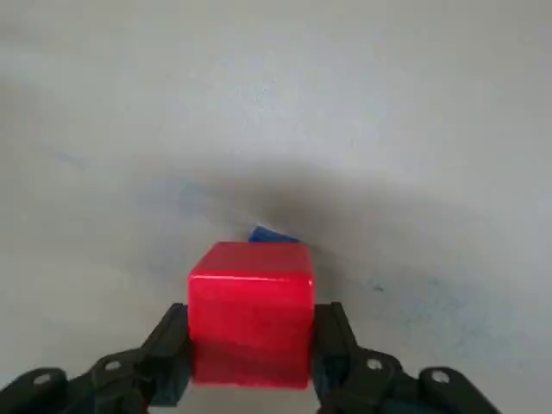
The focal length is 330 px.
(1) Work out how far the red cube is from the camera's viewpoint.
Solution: About 0.116 m
